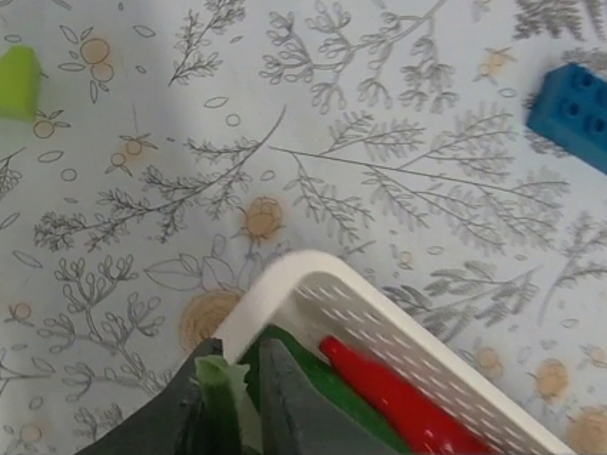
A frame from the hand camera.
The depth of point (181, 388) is 10.6 cm.
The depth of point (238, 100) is 29.5 cm.
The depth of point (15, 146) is 26.6 cm.
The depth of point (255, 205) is 29.3 cm.
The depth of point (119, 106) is 27.9 cm.
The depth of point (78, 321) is 26.7 cm.
